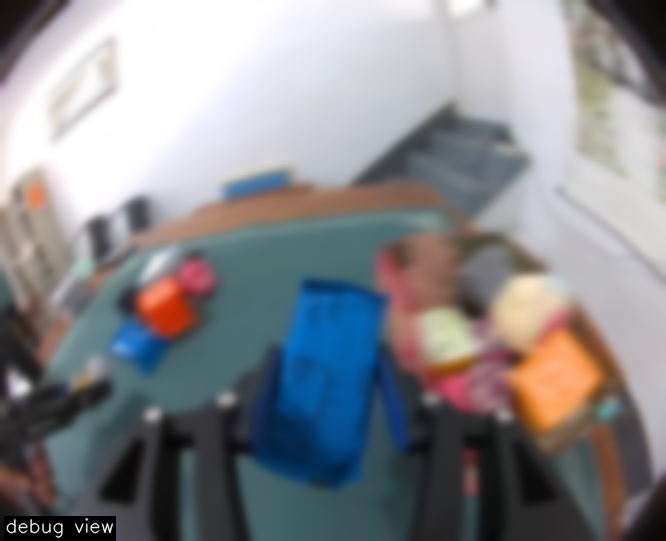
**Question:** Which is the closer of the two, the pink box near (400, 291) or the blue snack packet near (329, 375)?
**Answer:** the blue snack packet

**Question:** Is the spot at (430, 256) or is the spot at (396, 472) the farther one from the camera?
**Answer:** the spot at (430, 256)

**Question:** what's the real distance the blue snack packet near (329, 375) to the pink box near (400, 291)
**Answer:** 5.2 inches

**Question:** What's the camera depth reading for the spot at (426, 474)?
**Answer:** 1.9 inches

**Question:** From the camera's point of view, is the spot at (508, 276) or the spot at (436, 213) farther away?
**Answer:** the spot at (436, 213)

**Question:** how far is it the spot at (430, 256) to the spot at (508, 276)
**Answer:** 3.7 inches

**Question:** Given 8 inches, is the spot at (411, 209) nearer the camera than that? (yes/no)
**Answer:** no

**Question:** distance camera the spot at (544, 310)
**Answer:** 5.4 inches

